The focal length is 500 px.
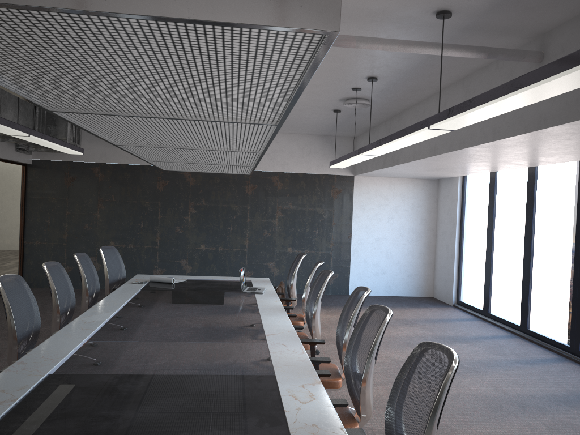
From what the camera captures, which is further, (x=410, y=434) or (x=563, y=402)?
(x=563, y=402)

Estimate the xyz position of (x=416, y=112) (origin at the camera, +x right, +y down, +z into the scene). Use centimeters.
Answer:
(179, -150, 715)

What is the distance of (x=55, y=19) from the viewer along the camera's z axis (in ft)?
4.80

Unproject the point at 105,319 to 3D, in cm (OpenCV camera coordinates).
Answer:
(-162, 89, 439)

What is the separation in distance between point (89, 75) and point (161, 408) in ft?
5.40

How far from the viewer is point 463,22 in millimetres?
4061

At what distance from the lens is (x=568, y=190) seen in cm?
677

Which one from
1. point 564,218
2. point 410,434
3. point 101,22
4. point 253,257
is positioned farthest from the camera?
point 253,257

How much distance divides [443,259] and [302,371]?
7.86 m

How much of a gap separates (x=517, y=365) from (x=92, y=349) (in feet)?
16.3

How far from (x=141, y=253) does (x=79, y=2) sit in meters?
9.28

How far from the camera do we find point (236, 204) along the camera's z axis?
34.1ft

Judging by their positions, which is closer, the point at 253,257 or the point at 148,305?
the point at 148,305

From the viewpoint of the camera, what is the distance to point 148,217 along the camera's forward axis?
1019 cm

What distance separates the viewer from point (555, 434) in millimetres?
4207

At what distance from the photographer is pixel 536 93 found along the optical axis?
8.62 ft

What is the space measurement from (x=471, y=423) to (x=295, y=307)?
4.95 metres

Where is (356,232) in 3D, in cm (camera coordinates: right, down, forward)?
(142, 32, 1068)

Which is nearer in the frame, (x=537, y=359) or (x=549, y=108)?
(x=549, y=108)

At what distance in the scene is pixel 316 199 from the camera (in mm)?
10572

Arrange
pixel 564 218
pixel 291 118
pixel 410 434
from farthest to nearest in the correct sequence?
pixel 291 118, pixel 564 218, pixel 410 434

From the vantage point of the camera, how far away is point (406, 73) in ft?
18.4

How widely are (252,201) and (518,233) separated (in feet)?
16.6
